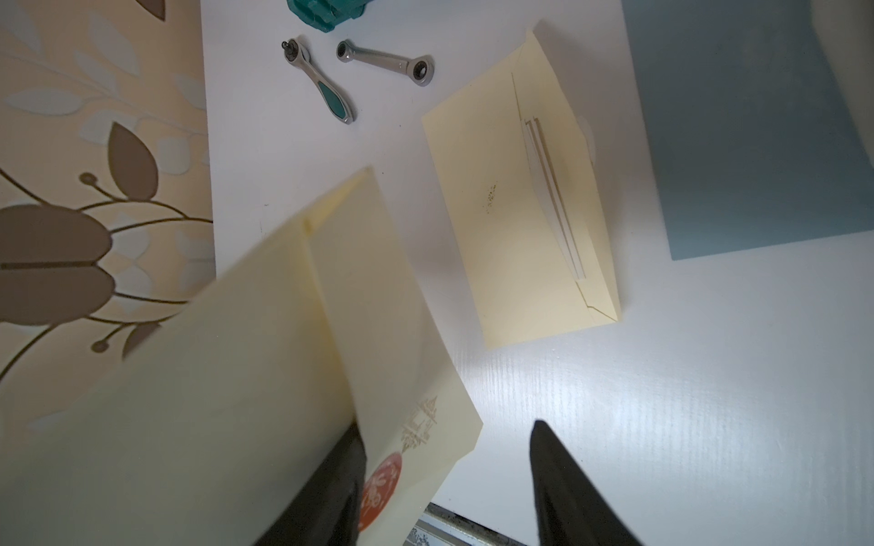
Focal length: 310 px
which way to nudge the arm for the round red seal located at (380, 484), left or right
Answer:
left
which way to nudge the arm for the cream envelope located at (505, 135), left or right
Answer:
right
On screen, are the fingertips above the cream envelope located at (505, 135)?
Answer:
no
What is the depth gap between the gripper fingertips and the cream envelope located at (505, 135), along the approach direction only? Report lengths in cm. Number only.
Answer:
22.1
